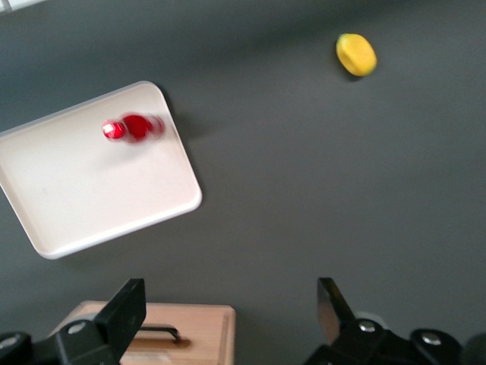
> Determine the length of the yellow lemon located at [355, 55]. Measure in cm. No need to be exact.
About 9 centimeters
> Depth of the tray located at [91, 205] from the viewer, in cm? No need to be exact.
About 60 centimeters
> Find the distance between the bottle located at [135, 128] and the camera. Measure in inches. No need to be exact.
About 18 inches
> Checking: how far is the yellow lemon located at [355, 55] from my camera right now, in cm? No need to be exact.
About 52 centimeters
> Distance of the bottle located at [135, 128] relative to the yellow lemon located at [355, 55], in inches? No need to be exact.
About 16 inches
